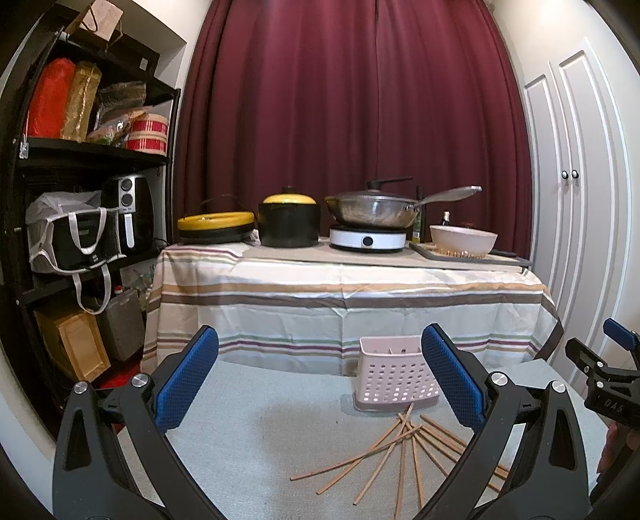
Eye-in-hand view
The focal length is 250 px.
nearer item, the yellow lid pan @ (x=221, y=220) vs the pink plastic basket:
the pink plastic basket
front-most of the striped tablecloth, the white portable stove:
the striped tablecloth
